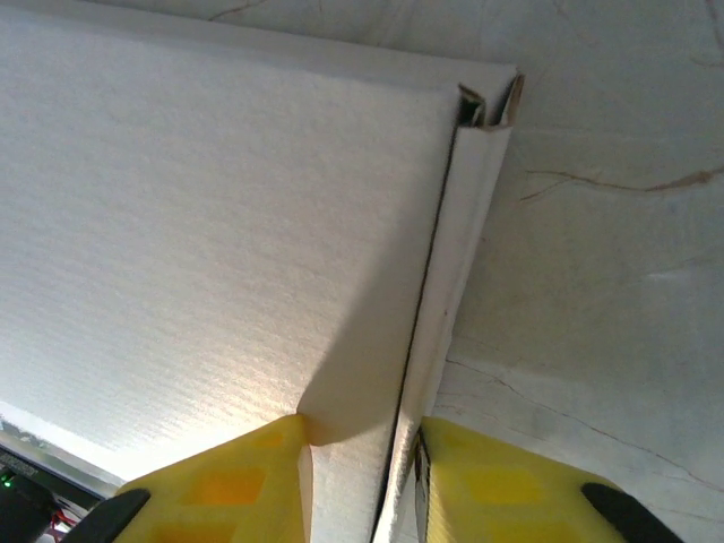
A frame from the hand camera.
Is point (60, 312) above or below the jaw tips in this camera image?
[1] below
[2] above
[2]
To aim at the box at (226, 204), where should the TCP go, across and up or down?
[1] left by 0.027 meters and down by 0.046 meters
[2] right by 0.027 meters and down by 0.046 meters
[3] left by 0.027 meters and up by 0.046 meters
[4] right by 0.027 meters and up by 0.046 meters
[3]
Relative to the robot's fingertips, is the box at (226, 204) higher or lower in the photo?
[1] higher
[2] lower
[1]
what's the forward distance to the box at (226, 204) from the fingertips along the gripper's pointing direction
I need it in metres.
0.017 meters
